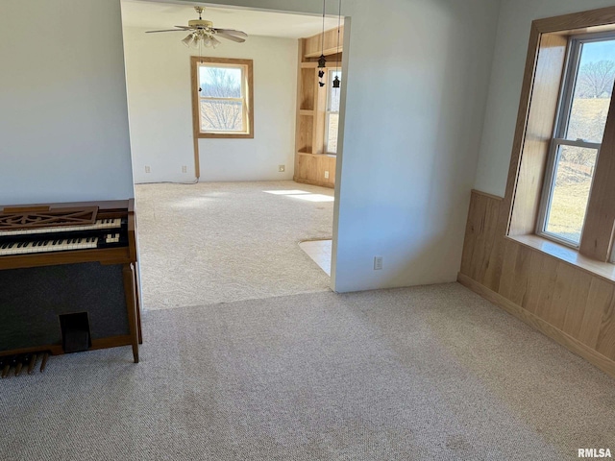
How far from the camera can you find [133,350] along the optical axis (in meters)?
2.46

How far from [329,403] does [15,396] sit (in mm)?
1529

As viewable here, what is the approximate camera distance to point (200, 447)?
73.6 inches

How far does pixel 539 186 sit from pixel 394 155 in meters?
1.04

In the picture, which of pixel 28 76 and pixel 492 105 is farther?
pixel 492 105

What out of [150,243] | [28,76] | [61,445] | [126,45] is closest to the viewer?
[61,445]

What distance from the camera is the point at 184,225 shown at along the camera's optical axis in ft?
16.8

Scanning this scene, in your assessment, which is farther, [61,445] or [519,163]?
[519,163]

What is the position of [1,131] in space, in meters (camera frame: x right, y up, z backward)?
(-1.71, 0.56, -2.47)

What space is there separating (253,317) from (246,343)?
339mm

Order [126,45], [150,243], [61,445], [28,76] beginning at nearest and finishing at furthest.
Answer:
[61,445]
[28,76]
[150,243]
[126,45]

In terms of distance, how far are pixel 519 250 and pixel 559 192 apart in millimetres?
468

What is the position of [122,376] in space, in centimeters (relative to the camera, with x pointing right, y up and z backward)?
(-98, -77, -233)

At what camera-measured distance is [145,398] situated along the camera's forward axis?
217 centimetres

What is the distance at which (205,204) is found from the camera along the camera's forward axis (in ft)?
20.2

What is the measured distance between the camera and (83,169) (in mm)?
2654

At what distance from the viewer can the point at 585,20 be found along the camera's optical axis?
252 cm

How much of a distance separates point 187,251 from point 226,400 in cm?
233

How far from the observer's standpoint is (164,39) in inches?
273

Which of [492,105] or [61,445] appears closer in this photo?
[61,445]

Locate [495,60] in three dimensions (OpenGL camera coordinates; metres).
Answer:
(1.37, 1.25, -3.22)

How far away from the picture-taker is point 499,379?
7.86 feet

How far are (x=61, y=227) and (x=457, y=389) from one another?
7.22 feet
